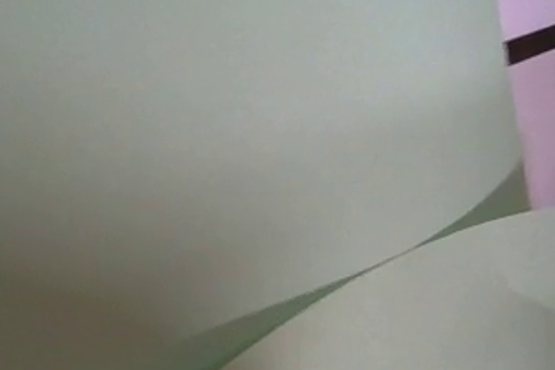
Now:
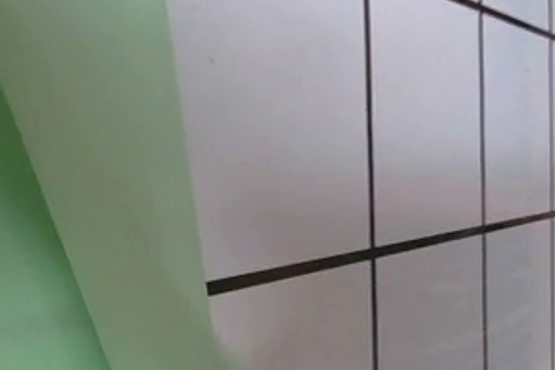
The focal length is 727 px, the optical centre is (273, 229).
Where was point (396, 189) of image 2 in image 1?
out of view
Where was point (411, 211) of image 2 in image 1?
out of view
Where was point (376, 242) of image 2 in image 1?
out of view
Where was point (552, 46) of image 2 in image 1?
out of view
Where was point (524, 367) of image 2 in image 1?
out of view
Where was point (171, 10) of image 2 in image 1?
out of view
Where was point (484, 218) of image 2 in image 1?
out of view
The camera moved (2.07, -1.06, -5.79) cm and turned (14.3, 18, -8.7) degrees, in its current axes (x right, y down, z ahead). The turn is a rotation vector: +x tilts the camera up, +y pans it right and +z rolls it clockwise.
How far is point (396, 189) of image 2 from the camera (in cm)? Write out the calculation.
Same point in image 1: out of view, so can't triangulate
Depth by eye ~ 26.7 cm
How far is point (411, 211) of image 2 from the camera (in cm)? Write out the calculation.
Same point in image 1: out of view, so can't triangulate
Depth by eye ~ 27.6 cm
